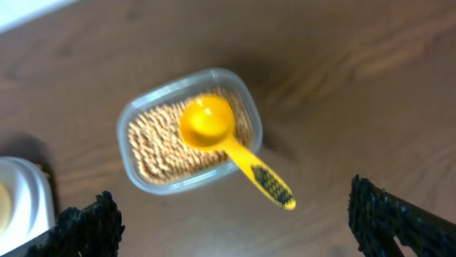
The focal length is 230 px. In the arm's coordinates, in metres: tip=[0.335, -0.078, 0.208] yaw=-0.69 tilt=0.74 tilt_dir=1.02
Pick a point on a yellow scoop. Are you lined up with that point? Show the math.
Yellow scoop: at (206, 128)
Spot straight below the gripper: (247, 203)
Error right in the image ≈ -0.042 m
Error up in the image ≈ 0.083 m
Image right, in the arm's axes = (cos(yaw), sin(yaw)) = (cos(-0.69), sin(-0.69)) = (0.771, -0.637)
Image up, in the arm's axes = (-sin(yaw), cos(yaw)) = (0.637, 0.771)
Move = error right × image right + error up × image up = -0.042 × (0.771, -0.637) + 0.083 × (0.637, 0.771) = (0.020, 0.091) m
New position = tip + move = (0.335, -0.078) + (0.020, 0.091) = (0.355, 0.013) m
Length of the move = √(0.020² + 0.091²) = 0.093 m
Lined up (within 0.02 m)? 0.093 ≥ 0.02, so no
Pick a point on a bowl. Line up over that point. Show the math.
Bowl: at (211, 78)
Spot straight below the gripper: (247, 203)
Error right in the image ≈ -0.036 m
Error up in the image ≈ 0.138 m
Image right, in the arm's axes = (cos(yaw), sin(yaw)) = (cos(-0.69), sin(-0.69)) = (0.771, -0.637)
Image up, in the arm's axes = (-sin(yaw), cos(yaw)) = (0.637, 0.771)
Move = error right × image right + error up × image up = -0.036 × (0.771, -0.637) + 0.138 × (0.637, 0.771) = (0.060, 0.129) m
New position = tip + move = (0.335, -0.078) + (0.060, 0.129) = (0.395, 0.051) m
Length of the move = √(0.060² + 0.129²) = 0.142 m
Lined up to begin with (within 0.02 m)? 0.142 ≥ 0.02, so no
